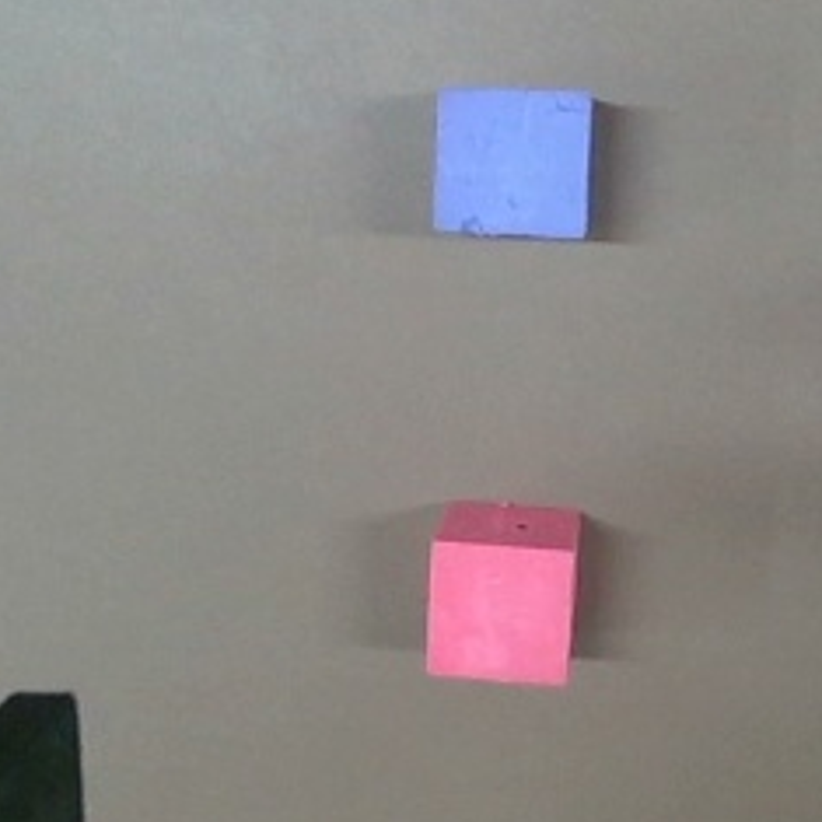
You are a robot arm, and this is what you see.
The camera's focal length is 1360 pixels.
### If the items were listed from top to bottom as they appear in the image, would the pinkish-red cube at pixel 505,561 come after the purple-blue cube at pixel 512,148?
yes

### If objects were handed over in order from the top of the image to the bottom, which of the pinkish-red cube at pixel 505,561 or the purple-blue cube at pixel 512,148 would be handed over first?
the purple-blue cube

